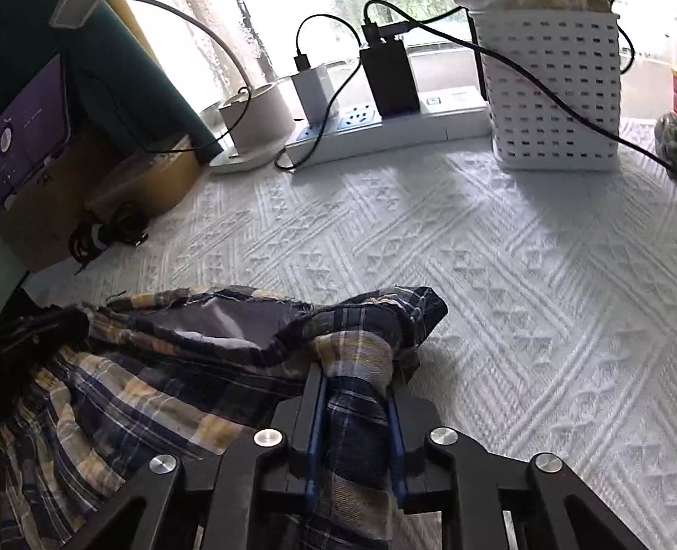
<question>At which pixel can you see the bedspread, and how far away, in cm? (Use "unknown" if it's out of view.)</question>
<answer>(x=551, y=294), 14 cm</answer>
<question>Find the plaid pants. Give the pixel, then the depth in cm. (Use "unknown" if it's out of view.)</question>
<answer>(x=147, y=378), 14 cm</answer>
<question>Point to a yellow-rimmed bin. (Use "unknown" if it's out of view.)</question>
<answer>unknown</answer>
